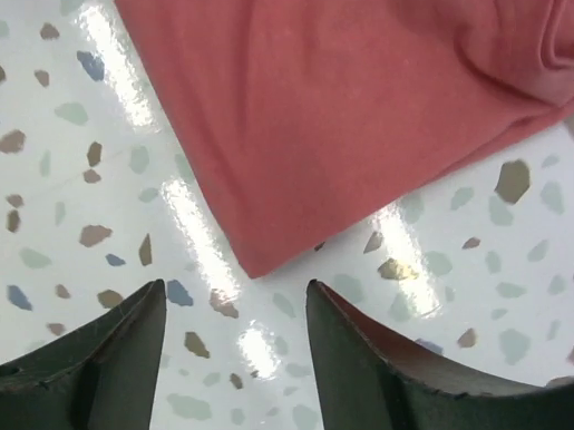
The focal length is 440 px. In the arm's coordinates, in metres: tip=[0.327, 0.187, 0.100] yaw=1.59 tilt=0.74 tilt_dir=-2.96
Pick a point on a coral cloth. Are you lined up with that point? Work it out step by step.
Coral cloth: pixel (322, 88)
Spot straight below the gripper: (259, 251)
Offset right in the image: about 0.031 m
Offset up in the image: about 0.082 m
Image right, in the arm's axes = (cos(yaw), sin(yaw)) = (cos(1.59), sin(1.59)) = (-0.019, 1.000)
Image up, in the arm's axes = (-sin(yaw), cos(yaw)) = (-1.000, -0.019)
Move = offset right * image right + offset up * image up = 0.031 * (-0.019, 1.000) + 0.082 * (-1.000, -0.019) = (-0.083, 0.029) m
Target = tip + move = (0.327, 0.187) + (-0.083, 0.029) = (0.244, 0.216) m
Length of the move = sqrt((-0.083)^2 + 0.029^2) = 0.088 m
Lined up (within 0.02 m)? 0.088 >= 0.02, so no
